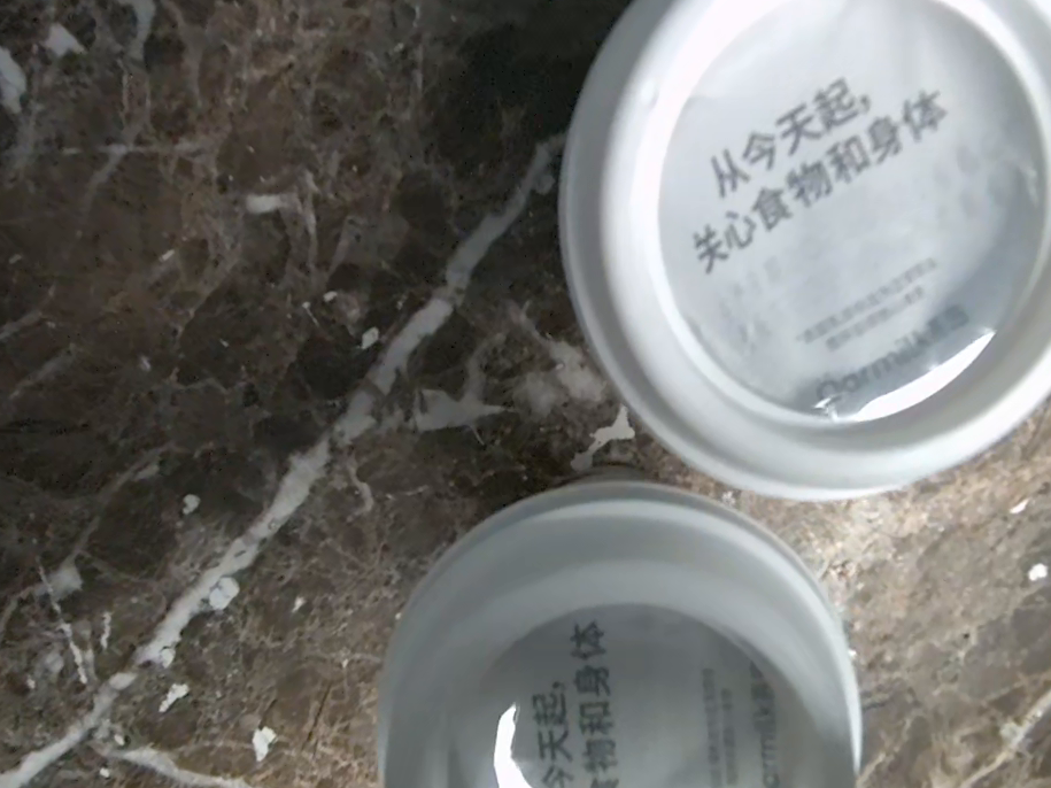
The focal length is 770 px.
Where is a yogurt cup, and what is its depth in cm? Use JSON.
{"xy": [617, 690], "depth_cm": 11.0}
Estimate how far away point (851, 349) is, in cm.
10.3
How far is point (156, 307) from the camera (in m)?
0.165
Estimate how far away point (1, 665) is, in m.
0.179
